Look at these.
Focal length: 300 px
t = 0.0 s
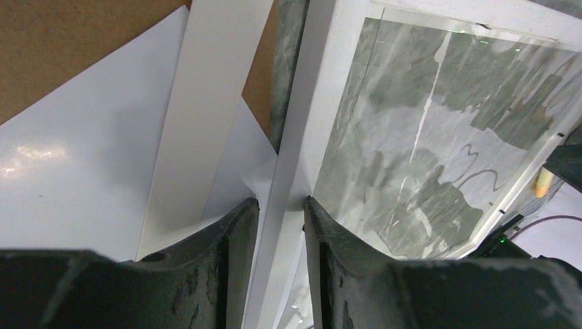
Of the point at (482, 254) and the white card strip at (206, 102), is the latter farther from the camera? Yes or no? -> no
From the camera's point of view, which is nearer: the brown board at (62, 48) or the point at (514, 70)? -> Between the brown board at (62, 48) and the point at (514, 70), the one closer to the camera is the brown board at (62, 48).
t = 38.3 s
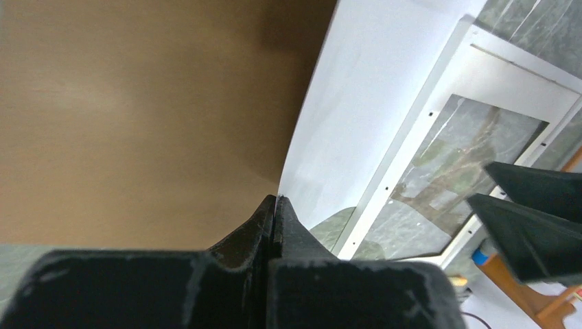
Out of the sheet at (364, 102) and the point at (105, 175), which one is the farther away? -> Depth comparison of the sheet at (364, 102) and the point at (105, 175): the farther is the sheet at (364, 102).
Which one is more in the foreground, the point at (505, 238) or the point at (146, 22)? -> Comparing the point at (505, 238) and the point at (146, 22), the smaller distance from the camera belongs to the point at (146, 22).
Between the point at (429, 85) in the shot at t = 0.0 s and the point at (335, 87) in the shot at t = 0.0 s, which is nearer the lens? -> Of the point at (335, 87) in the shot at t = 0.0 s and the point at (429, 85) in the shot at t = 0.0 s, the shallower in depth is the point at (335, 87) in the shot at t = 0.0 s.
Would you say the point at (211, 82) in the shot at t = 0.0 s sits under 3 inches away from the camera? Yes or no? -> no
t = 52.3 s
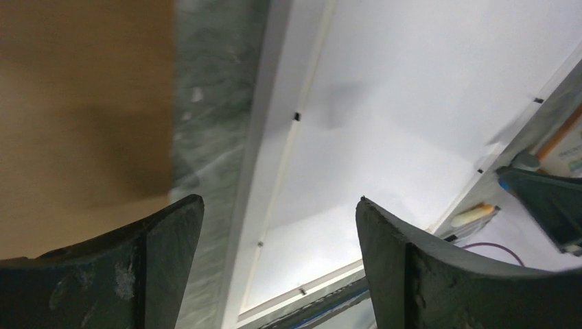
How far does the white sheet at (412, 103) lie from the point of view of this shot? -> The z-distance from the camera to the white sheet at (412, 103) is 8.4 inches.
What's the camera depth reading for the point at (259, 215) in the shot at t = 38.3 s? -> The estimated depth of the point at (259, 215) in the shot at t = 38.3 s from the camera is 4.4 inches.
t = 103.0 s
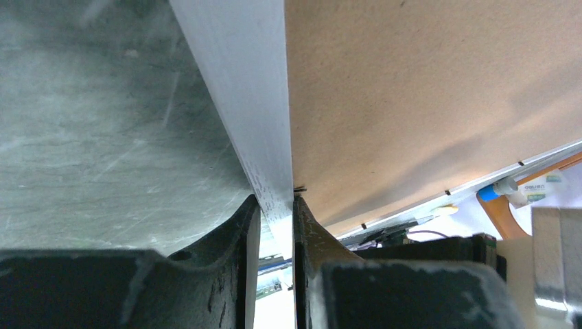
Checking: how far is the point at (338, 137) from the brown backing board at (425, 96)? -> The point at (338, 137) and the brown backing board at (425, 96) are 1.2 inches apart.
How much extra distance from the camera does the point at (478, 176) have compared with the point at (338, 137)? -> The depth of the point at (478, 176) minus the depth of the point at (338, 137) comes out to 9.1 inches.
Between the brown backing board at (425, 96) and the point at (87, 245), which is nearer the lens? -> Looking at the point at (87, 245) and the brown backing board at (425, 96), the camera sits closer to the brown backing board at (425, 96).
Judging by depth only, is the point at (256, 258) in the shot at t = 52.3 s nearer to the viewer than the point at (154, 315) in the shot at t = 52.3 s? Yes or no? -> no
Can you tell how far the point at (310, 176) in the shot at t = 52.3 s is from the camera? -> The point at (310, 176) in the shot at t = 52.3 s appears at a camera distance of 8.1 inches.
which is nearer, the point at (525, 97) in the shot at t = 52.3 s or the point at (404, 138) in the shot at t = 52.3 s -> Of the point at (525, 97) in the shot at t = 52.3 s and the point at (404, 138) in the shot at t = 52.3 s, nearest the camera position is the point at (404, 138) in the shot at t = 52.3 s.
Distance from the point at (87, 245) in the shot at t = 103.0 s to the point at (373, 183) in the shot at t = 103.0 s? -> As the crow flies, the point at (373, 183) in the shot at t = 103.0 s to the point at (87, 245) in the shot at t = 103.0 s is 6.0 inches.
